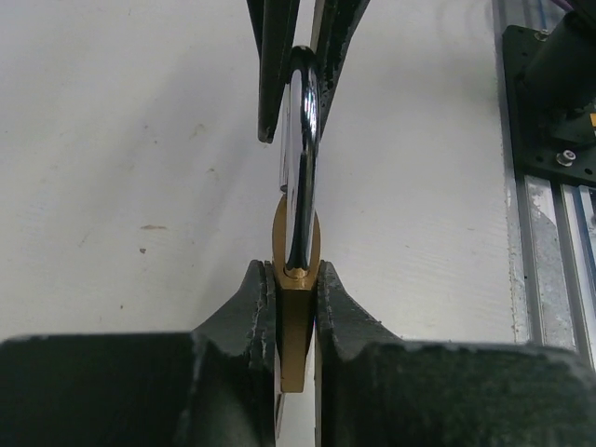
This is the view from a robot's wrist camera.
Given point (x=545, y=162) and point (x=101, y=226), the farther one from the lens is point (x=545, y=162).
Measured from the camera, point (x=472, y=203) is 266 mm away.
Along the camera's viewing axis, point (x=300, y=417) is 186 mm out.
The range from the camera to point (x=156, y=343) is 34 mm.
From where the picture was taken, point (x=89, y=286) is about 207 mm away.
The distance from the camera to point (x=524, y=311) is 231 mm.
